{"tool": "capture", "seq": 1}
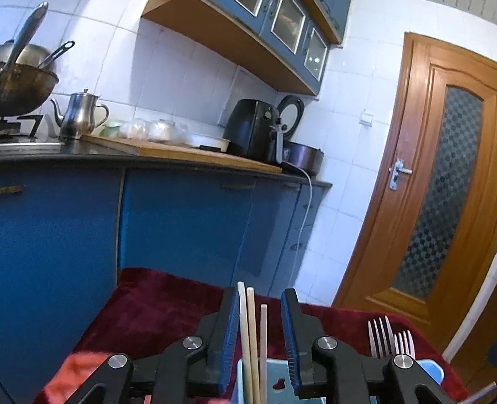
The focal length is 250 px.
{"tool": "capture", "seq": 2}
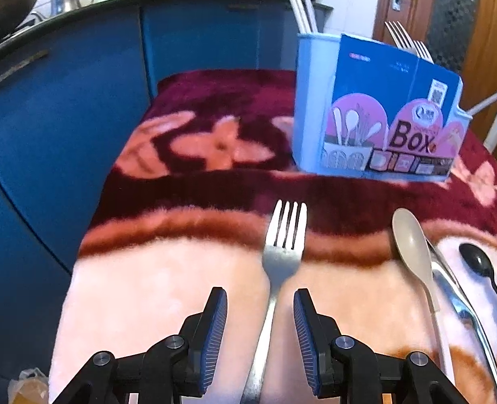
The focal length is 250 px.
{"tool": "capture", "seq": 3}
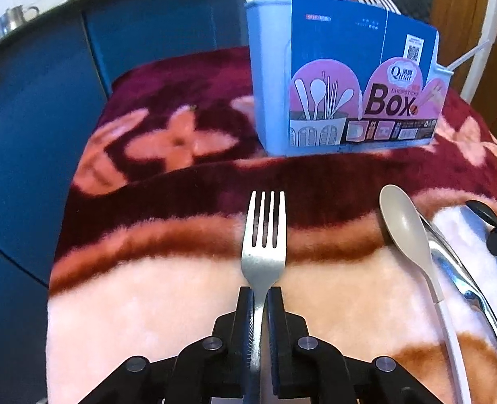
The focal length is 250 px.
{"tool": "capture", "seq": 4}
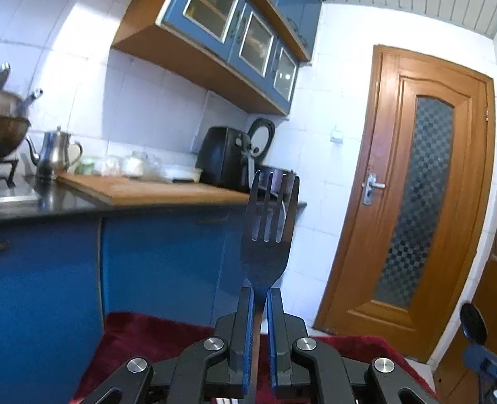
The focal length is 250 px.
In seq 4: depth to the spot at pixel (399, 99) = 1.20 meters
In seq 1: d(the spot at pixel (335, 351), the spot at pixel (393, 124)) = 1.49 meters
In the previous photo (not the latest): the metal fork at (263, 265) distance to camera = 0.12 meters
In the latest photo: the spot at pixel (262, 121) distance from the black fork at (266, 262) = 1.39 meters
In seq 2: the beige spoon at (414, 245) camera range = 0.14 meters
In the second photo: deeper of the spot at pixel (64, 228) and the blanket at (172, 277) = the spot at pixel (64, 228)
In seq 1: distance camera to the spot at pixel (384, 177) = 1.26 meters
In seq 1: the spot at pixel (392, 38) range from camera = 1.16 meters
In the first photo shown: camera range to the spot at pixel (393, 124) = 1.21 meters
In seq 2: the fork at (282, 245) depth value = 0.15 meters
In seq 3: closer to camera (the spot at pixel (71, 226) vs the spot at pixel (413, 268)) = the spot at pixel (413, 268)
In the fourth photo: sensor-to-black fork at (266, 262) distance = 0.12 meters
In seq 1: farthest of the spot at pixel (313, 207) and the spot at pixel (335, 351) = the spot at pixel (313, 207)
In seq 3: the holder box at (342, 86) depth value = 0.15 meters
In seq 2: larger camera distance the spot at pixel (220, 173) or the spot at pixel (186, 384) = the spot at pixel (220, 173)
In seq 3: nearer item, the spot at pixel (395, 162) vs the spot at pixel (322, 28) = the spot at pixel (322, 28)
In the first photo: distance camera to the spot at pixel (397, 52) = 1.16 meters
